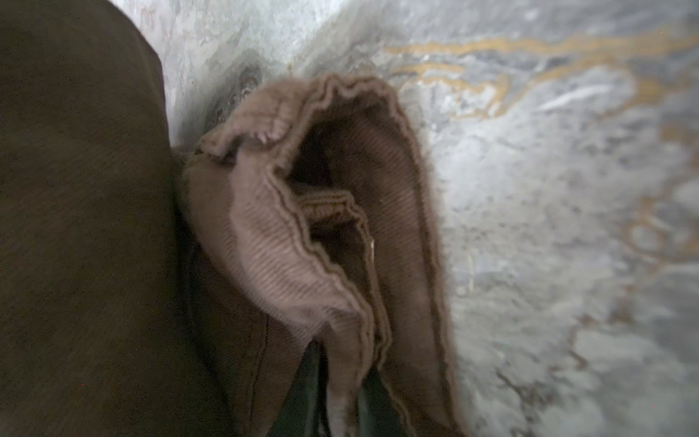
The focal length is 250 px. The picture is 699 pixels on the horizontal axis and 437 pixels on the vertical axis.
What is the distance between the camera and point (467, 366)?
0.073 m

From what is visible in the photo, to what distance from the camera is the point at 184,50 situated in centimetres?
16.0

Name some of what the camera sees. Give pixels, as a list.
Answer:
- rippled hem (265, 246)

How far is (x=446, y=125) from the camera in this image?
0.064m

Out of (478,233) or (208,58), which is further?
(208,58)

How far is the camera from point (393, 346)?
7.9 cm

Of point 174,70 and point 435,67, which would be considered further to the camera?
point 174,70

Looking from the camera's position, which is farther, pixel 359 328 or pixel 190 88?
pixel 190 88

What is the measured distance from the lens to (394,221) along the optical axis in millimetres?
74

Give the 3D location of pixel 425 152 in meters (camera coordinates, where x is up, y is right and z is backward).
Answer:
(0.017, 0.026, -0.069)

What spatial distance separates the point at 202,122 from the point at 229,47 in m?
0.056

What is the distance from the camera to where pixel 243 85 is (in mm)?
123

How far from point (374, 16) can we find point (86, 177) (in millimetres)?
91

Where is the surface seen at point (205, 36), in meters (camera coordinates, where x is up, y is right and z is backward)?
(0.095, -0.072, -0.139)

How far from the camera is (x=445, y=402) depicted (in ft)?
0.249

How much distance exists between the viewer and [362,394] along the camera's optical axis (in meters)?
0.068

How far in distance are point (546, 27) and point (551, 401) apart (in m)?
0.080
